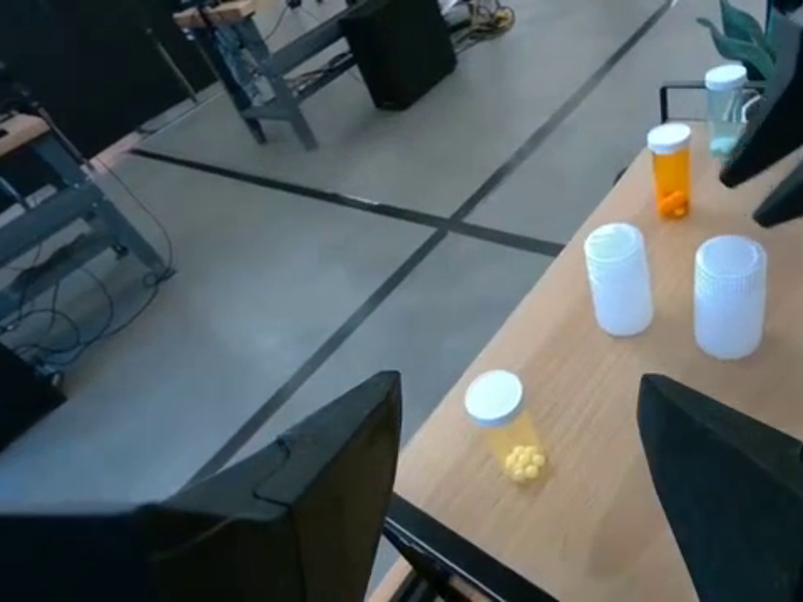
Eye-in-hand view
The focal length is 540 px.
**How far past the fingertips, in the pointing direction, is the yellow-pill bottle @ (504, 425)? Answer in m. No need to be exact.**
0.11 meters

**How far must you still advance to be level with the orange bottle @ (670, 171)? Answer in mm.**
275 millimeters

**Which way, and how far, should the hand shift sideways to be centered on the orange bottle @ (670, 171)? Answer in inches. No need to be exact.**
right by 5 inches

